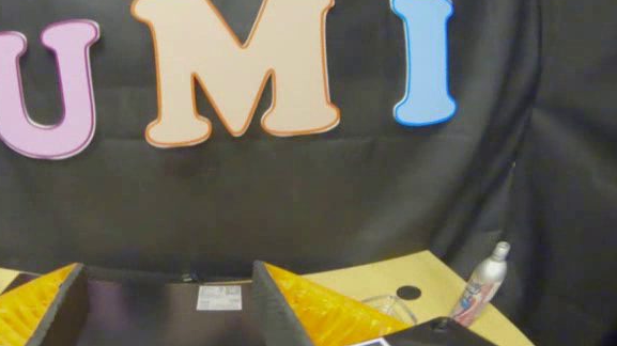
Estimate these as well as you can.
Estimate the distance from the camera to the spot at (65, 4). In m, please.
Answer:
0.437
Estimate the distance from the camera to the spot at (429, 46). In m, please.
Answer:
0.651
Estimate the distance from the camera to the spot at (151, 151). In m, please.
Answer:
0.568
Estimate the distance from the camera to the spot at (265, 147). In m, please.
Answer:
0.623
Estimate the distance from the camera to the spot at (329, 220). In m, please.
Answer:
0.716
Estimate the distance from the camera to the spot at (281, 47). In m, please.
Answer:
0.564
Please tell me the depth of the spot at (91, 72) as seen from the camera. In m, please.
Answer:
0.491
